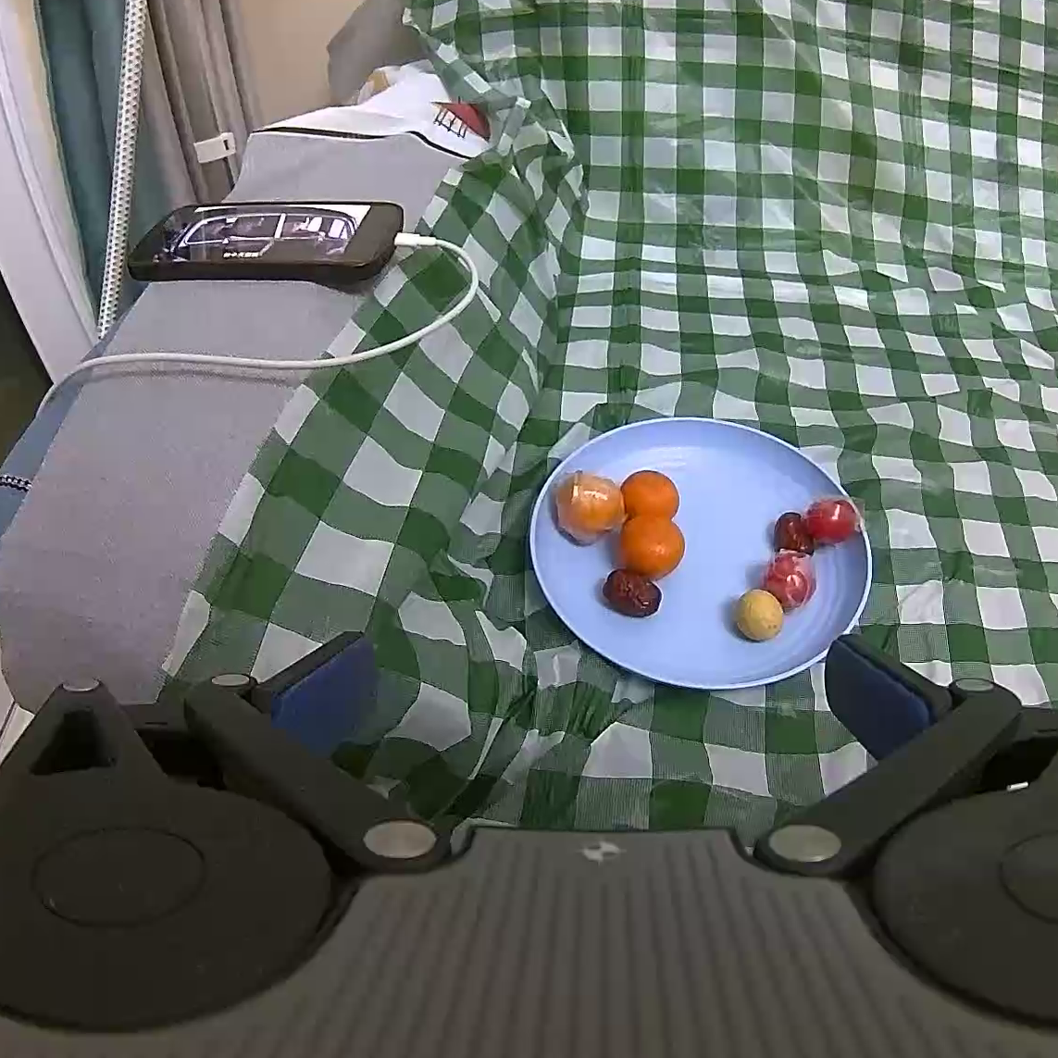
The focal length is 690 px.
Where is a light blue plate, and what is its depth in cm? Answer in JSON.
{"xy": [737, 479], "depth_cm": 45.1}
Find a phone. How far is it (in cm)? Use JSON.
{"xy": [238, 241], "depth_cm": 34.0}
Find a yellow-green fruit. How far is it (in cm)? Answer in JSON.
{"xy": [757, 613], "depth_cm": 36.2}
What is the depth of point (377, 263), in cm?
34.5
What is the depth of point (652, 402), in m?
0.50
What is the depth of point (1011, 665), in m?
0.36
